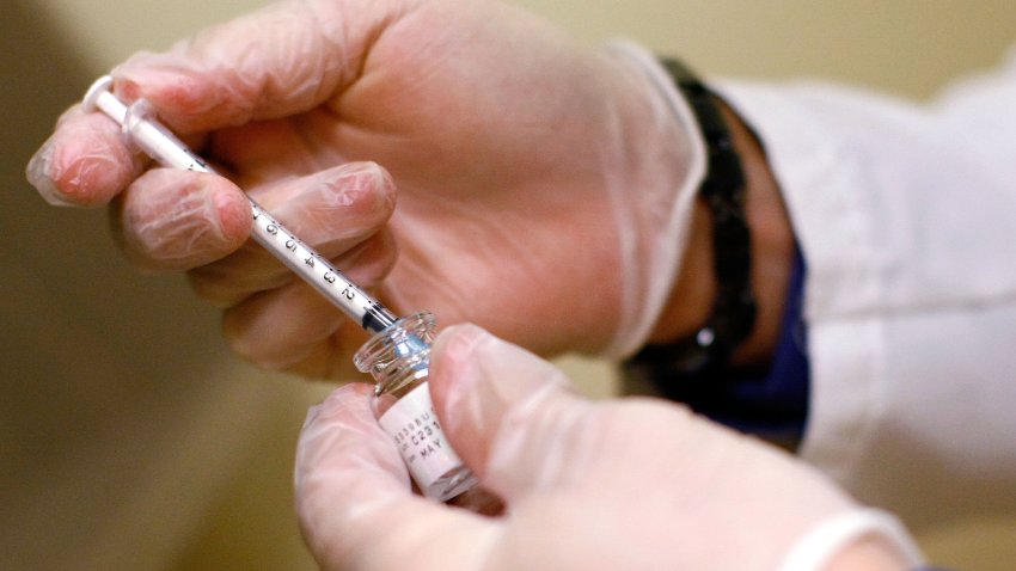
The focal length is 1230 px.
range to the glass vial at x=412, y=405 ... 244 mm
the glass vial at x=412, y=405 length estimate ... 36 mm
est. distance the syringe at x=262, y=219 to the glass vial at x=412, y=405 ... 57 mm
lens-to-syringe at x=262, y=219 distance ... 268 mm
